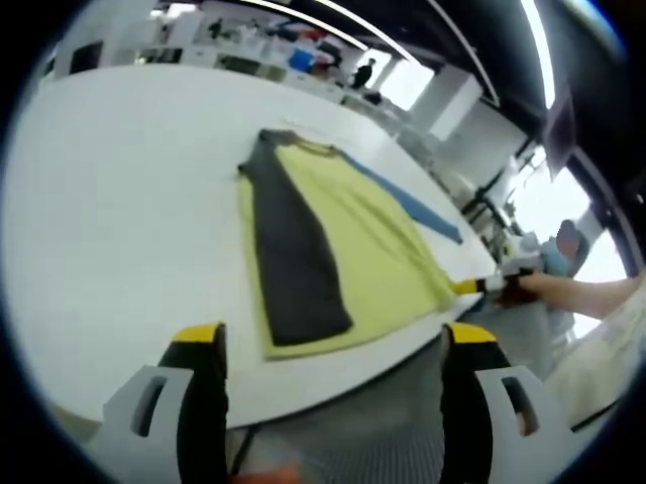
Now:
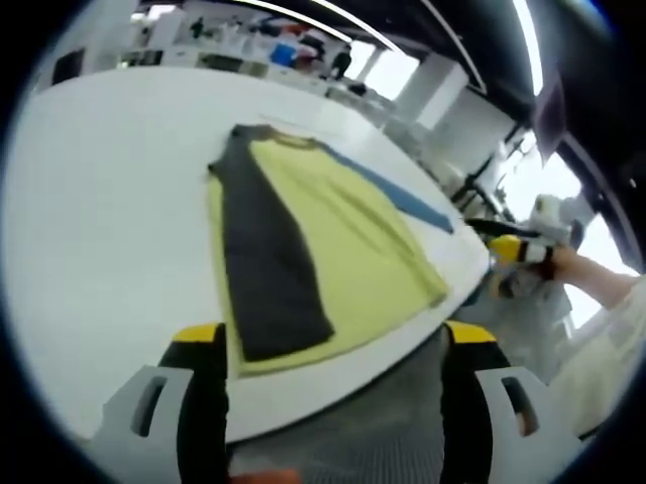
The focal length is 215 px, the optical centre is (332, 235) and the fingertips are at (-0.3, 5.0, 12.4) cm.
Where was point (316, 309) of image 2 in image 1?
[337, 303]
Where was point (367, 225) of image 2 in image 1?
[384, 232]
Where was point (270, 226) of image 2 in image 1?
[296, 226]
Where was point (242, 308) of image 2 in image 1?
[271, 298]
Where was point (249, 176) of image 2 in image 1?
[276, 179]
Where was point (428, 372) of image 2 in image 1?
[430, 372]
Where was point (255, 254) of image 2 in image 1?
[283, 252]
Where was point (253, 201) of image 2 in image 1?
[281, 201]
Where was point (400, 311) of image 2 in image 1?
[411, 311]
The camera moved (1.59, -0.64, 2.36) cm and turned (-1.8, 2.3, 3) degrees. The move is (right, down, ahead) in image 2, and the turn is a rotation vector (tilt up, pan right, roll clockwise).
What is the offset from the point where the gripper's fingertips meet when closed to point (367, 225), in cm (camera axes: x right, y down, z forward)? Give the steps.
In image 1: (384, 232)
Lens distortion: small
Corrected for the turn = (384, 232) rotated by (1.8, -2.3, -3) degrees = (375, 223)
Parallax in x = 375 − 367 = 8 px, too small to triangulate
Estimated depth ≈ 35.1 cm
Right of the camera ≈ 5.9 cm
Down from the camera ≈ -1.7 cm
Offset = (right, down, depth) − fingertips = (5.9, -1.7, 35.1) − (-0.3, 5.0, 12.4) = (6.2, -6.7, 22.7) cm
Would closing now pinch that exact spot? no
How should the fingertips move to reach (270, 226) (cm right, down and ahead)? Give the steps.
In image 1: (296, 226)
Lens distortion: too large to triangulate
Estimated depth ≈ 23.7 cm
Right of the camera ≈ -7.0 cm
Down from the camera ≈ -1.0 cm
Offset = (right, down, depth) − fingertips = (-7.0, -1.0, 23.7) − (-0.3, 5.0, 12.4) = (-6.7, -6.0, 11.3) cm
Would closing now pinch that exact spot? no
